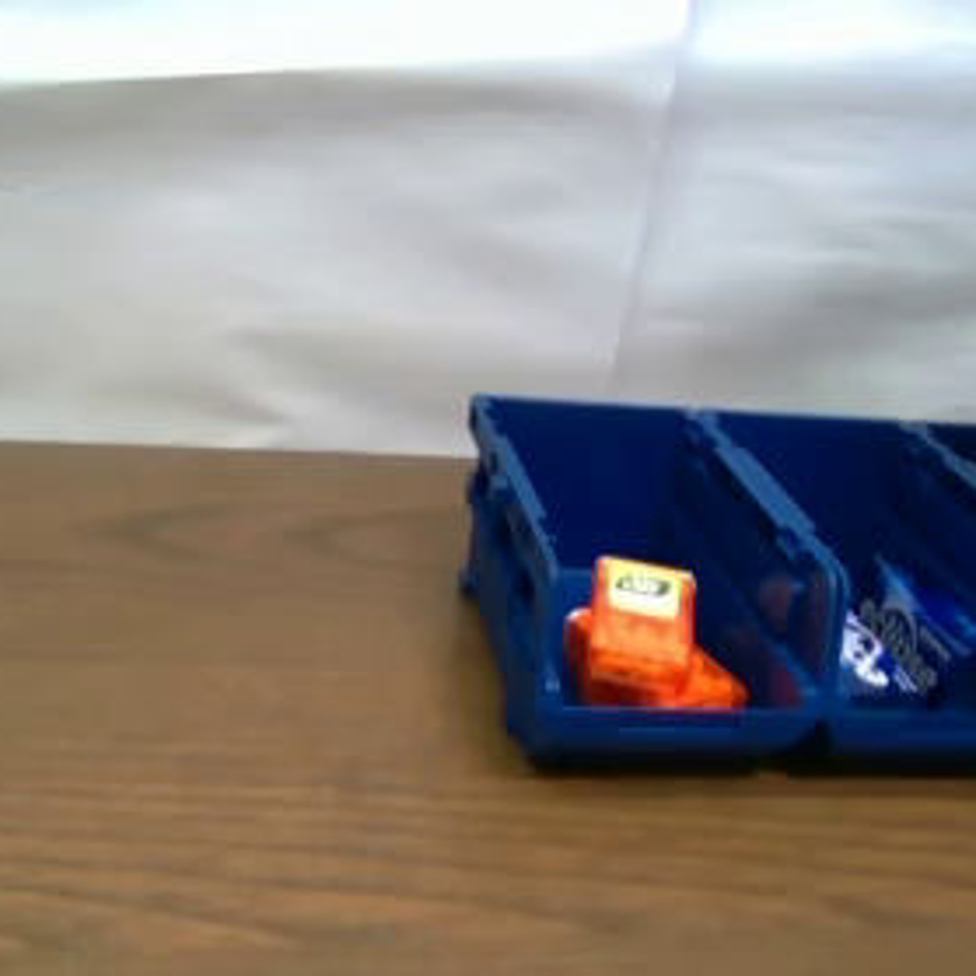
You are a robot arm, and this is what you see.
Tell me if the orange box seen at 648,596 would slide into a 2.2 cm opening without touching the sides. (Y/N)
N

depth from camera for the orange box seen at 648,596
about 40.6 cm

